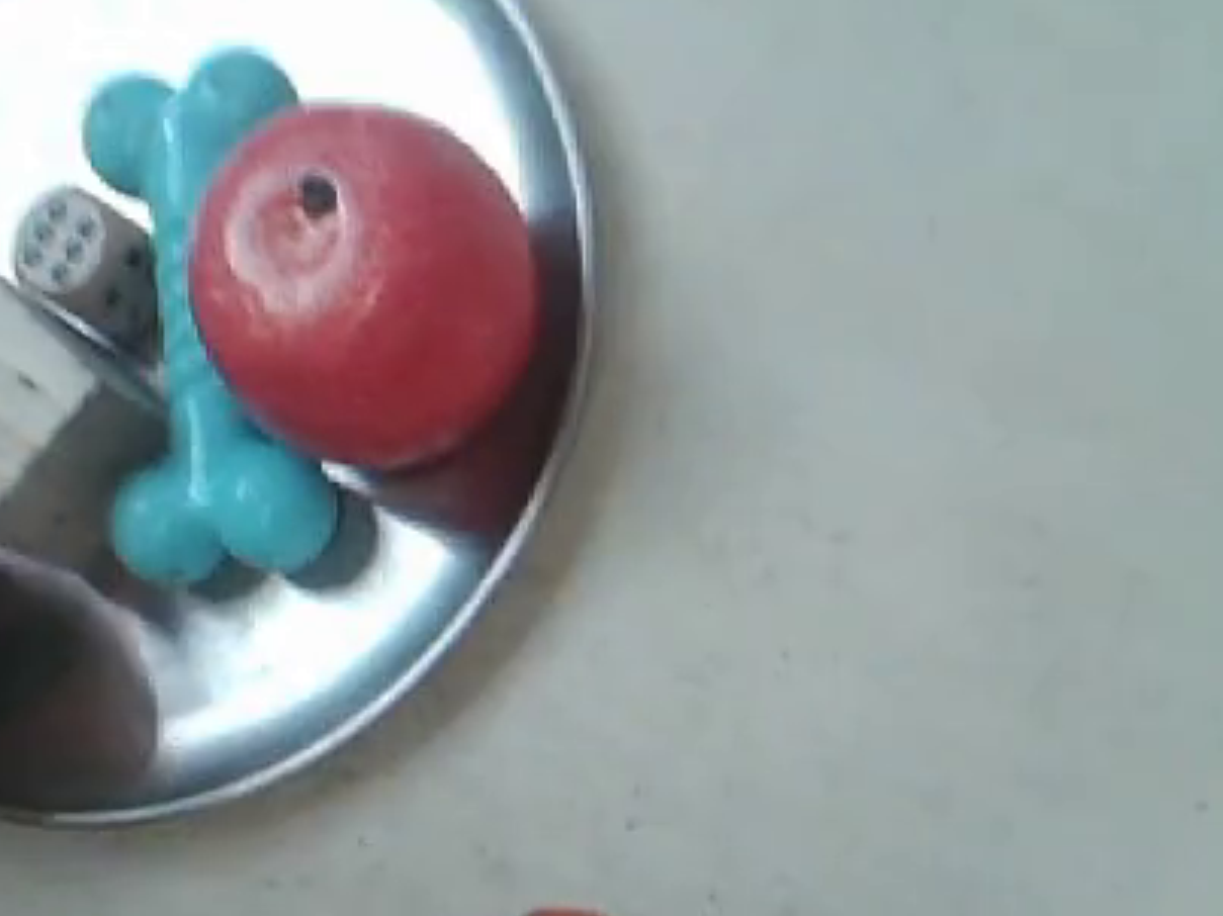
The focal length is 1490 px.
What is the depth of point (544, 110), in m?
0.37
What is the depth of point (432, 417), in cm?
34.0
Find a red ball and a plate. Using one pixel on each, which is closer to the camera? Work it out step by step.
Red ball: pixel (362, 259), depth ~ 31.6 cm
Plate: pixel (135, 702), depth ~ 39.2 cm
Comparison: 31.6 < 39.2
Closer: red ball
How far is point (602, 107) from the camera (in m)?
0.38
